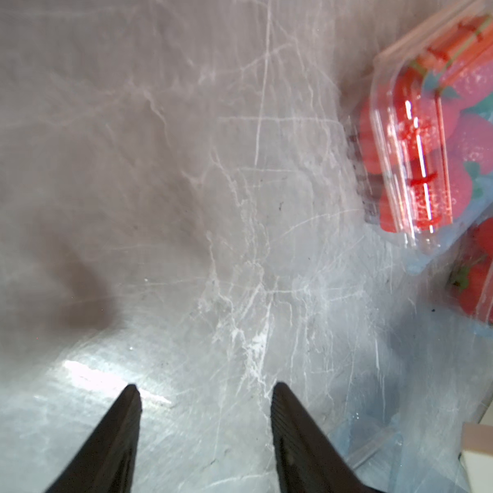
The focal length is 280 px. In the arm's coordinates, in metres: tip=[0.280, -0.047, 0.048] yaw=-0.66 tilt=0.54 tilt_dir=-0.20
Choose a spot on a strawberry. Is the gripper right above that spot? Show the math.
Strawberry: at (478, 142)
Where the gripper would land: (172, 344)
Gap right in the image ≈ 0.151 m
Gap up in the image ≈ 0.084 m
Image right, in the arm's axes = (cos(yaw), sin(yaw)) = (cos(-0.66), sin(-0.66)) = (0.790, -0.613)
Image up, in the arm's axes = (-sin(yaw), cos(yaw)) = (0.613, 0.790)
Move = gap right × image right + gap up × image up = 0.151 × (0.790, -0.613) + 0.084 × (0.613, 0.790) = (0.171, -0.026) m
New position = tip + move = (0.280, -0.047) + (0.171, -0.026) = (0.451, -0.073) m
Length of the move = √(0.171² + (-0.026)²) = 0.173 m
Lined up (within 0.02 m)? 0.173 ≥ 0.02, so no
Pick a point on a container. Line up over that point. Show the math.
Container: at (439, 107)
Where the gripper would land: (172, 344)
Gap right in the image ≈ 0.108 m
Gap up in the image ≈ 0.096 m
Image right, in the arm's axes = (cos(yaw), sin(yaw)) = (cos(-0.66), sin(-0.66)) = (0.790, -0.613)
Image up, in the arm's axes = (-sin(yaw), cos(yaw)) = (0.613, 0.790)
Move = gap right × image right + gap up × image up = 0.108 × (0.790, -0.613) + 0.096 × (0.613, 0.790) = (0.144, 0.010) m
New position = tip + move = (0.280, -0.047) + (0.144, 0.010) = (0.424, -0.037) m
Length of the move = √(0.144² + 0.010²) = 0.144 m
Lined up before the move (within 0.02 m)? 0.144 ≥ 0.02, so no
